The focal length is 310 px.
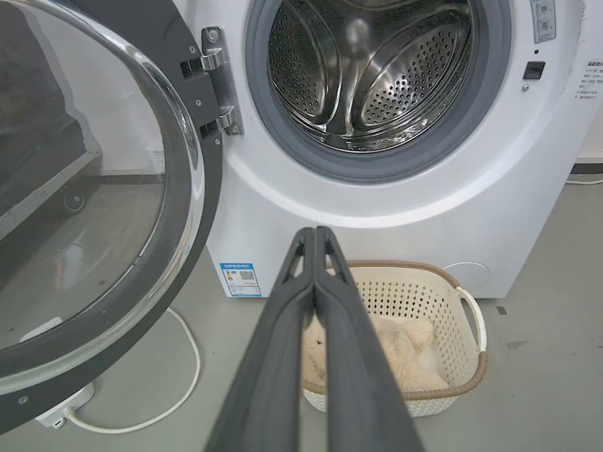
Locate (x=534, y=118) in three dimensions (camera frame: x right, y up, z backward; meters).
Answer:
(0.325, 0.150, -0.396)

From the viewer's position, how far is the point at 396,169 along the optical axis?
0.477m

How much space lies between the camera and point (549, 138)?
1.292 feet

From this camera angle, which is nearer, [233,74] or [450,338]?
[233,74]

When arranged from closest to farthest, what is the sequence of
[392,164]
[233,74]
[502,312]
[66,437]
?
[233,74], [392,164], [66,437], [502,312]

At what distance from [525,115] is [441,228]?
0.210 metres

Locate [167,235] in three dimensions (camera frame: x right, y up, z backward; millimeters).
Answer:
(-155, -11, -363)

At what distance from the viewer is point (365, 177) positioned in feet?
1.620

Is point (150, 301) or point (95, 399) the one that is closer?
point (150, 301)

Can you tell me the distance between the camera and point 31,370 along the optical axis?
0.781ft

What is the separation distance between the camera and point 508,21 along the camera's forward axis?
33.1 centimetres

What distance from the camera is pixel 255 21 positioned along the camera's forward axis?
0.371 metres

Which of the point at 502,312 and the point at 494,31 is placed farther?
the point at 502,312

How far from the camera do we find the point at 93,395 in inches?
23.70

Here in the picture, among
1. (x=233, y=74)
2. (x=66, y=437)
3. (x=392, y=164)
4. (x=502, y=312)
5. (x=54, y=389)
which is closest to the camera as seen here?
(x=54, y=389)

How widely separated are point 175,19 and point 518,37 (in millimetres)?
399

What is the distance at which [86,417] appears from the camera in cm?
57.3

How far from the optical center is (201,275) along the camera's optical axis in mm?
810

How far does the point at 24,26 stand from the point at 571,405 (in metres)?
0.838

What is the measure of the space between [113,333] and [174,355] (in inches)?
16.15

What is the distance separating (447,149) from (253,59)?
1.003ft

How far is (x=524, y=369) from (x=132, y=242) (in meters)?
0.682

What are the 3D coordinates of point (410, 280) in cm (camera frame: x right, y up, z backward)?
(20.8, -10.6, -57.9)
